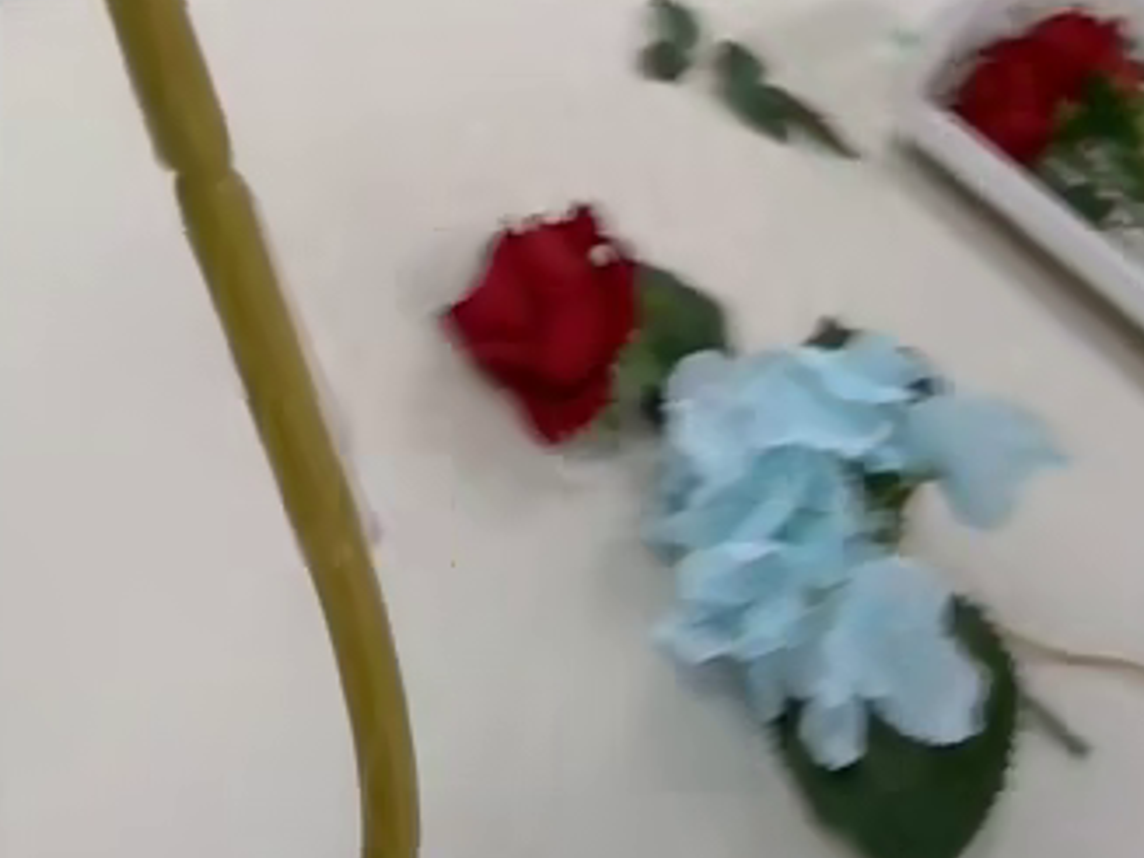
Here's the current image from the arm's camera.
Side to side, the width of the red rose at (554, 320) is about 0.073 meters.
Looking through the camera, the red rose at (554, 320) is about 0.524 meters away.
